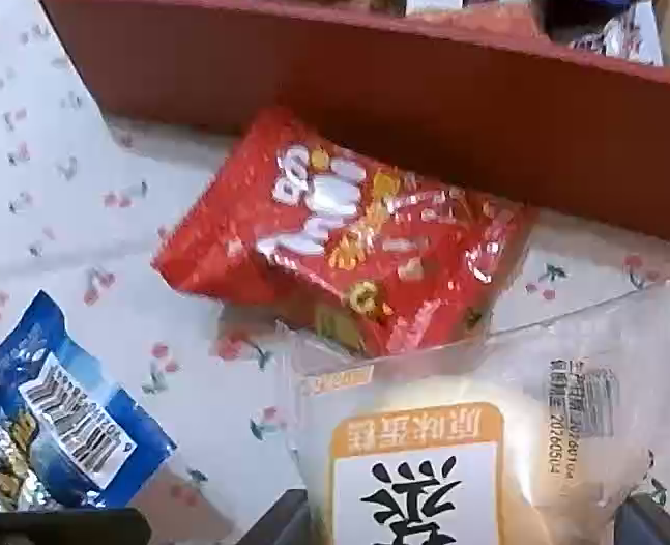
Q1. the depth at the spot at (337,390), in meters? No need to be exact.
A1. That's 0.15 m.

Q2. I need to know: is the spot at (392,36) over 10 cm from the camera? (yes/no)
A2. Yes.

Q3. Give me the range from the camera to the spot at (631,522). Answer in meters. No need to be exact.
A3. Estimated at 0.11 m.

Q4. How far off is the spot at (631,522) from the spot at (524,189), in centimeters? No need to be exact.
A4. It comes to 16 cm.

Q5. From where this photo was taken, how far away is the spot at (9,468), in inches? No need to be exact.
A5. Maybe 8 in.

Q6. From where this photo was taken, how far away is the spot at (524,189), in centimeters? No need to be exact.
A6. It's roughly 25 cm from the lens.

